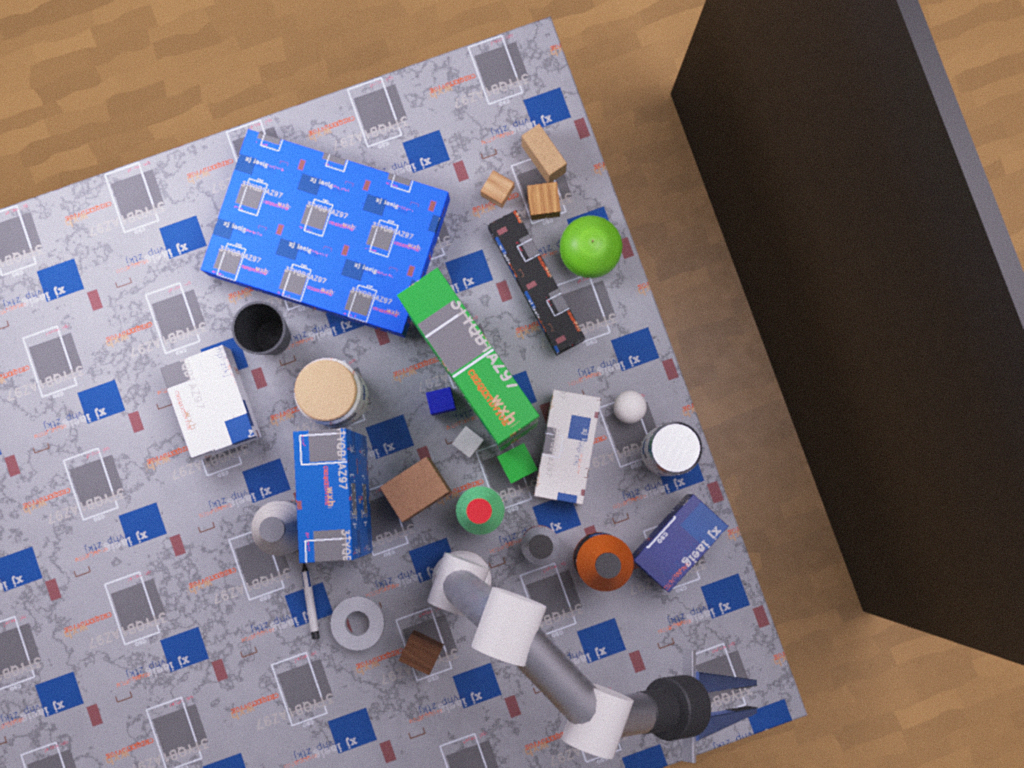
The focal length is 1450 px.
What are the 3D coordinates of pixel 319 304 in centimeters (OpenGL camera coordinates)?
(-24.8, 10.3, -187.4)

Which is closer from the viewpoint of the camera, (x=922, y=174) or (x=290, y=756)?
(x=922, y=174)

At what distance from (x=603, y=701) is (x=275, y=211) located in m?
0.786

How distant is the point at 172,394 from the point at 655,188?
1.129 m

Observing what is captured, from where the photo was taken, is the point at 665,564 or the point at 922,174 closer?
the point at 922,174

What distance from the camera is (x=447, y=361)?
5.406ft

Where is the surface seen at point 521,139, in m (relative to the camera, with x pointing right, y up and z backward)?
(0.012, 0.321, -1.906)

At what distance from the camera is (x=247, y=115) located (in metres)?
2.683

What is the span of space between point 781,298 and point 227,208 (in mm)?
950

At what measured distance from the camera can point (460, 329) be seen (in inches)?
64.98

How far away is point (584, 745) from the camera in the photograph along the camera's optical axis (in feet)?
4.875

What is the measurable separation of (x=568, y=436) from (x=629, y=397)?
3.97 inches

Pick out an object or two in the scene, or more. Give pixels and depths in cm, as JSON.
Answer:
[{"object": "jar", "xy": [331, 393], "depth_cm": 179.5}]

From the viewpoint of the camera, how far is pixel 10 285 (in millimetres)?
1930

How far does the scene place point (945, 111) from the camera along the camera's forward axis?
1.418 metres

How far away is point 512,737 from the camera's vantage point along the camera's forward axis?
188.3 cm

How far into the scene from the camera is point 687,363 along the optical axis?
8.675ft
